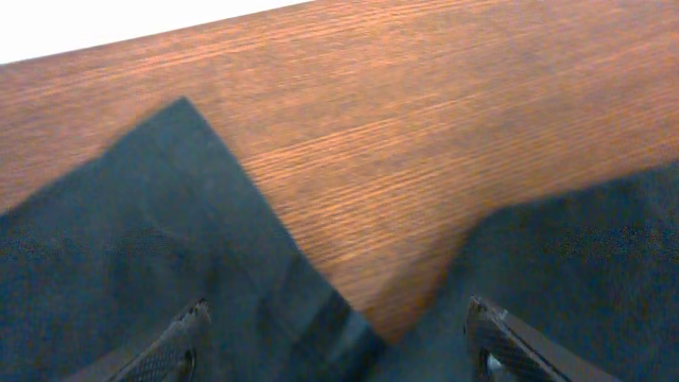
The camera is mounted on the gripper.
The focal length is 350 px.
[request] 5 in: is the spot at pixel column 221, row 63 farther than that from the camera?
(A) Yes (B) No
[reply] (A) Yes
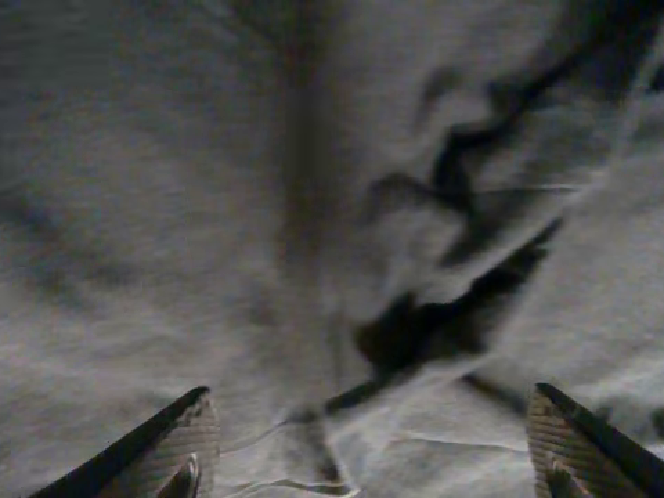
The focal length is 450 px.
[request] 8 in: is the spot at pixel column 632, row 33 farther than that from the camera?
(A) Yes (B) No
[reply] (B) No
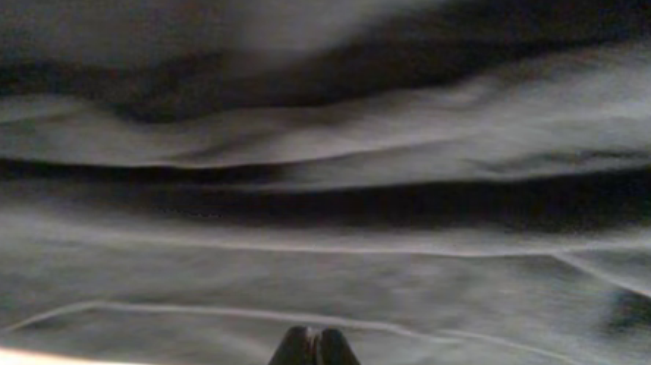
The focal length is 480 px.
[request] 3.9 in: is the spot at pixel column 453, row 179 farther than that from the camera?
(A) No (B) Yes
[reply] (B) Yes
